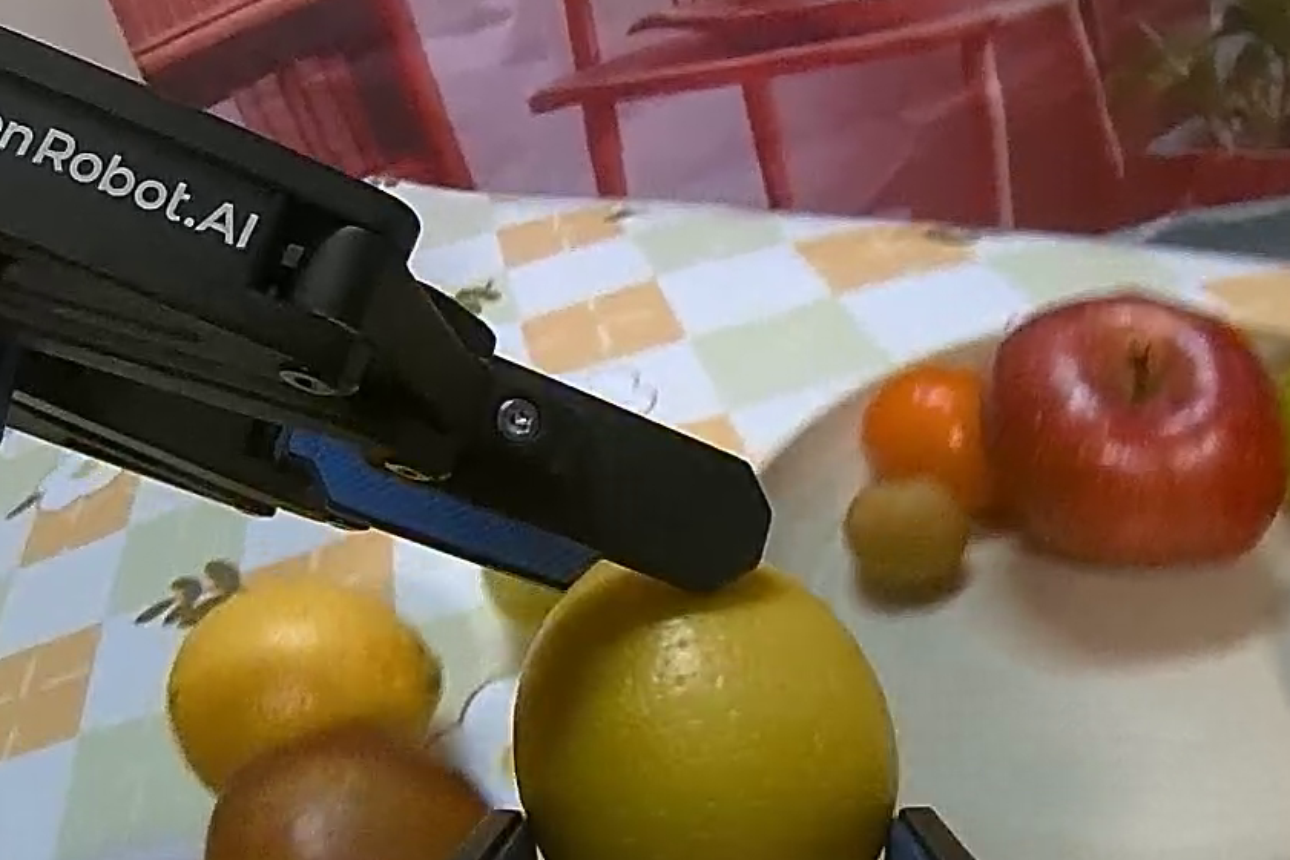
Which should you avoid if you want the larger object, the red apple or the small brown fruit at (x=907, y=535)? the small brown fruit
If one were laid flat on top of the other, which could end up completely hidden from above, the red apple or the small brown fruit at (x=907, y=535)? the small brown fruit
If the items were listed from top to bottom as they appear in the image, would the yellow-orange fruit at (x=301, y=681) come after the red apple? yes
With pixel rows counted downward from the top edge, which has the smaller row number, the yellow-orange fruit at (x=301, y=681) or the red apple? the red apple
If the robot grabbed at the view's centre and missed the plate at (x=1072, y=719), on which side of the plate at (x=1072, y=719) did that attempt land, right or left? left
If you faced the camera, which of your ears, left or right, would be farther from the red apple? right
